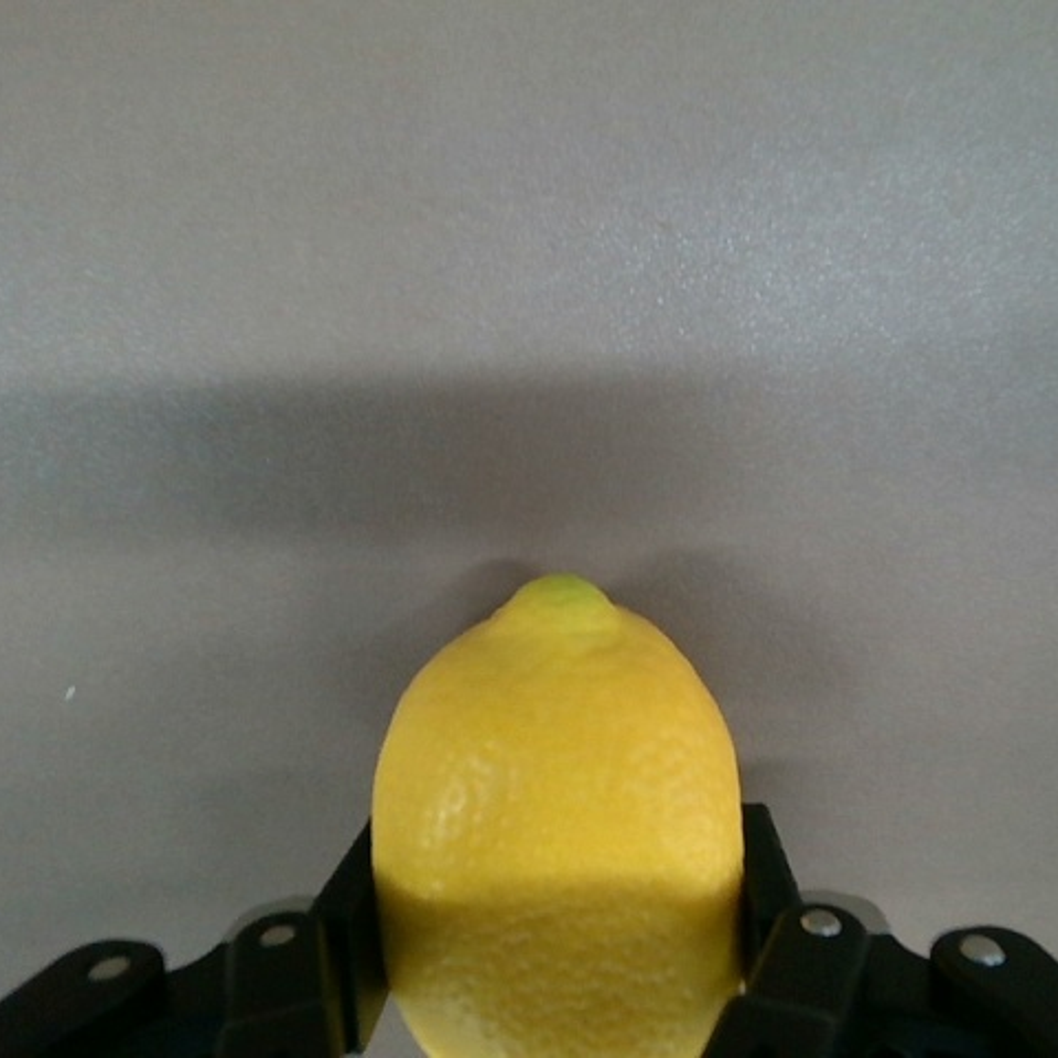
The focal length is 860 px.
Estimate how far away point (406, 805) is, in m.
0.125
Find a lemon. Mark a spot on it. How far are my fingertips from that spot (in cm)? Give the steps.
Where the fingertips would meet: pixel (571, 843), depth ≈ 16.4 cm
Lemon: pixel (560, 838), depth ≈ 11.8 cm
Forward = object depth - fingertip depth = 11.8 - 16.4 = -4.6 cm
Right of the fingertips ≈ 0.2 cm
Down from the fingertips ≈ -1.7 cm
Distance = sqrt(forward^2 + right^2 + down^2) = sqrt((-4.6)^2 + 0.2^2 + (-1.7)^2) = 4.9 cm
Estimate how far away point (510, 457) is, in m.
0.155
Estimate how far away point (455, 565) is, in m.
0.159
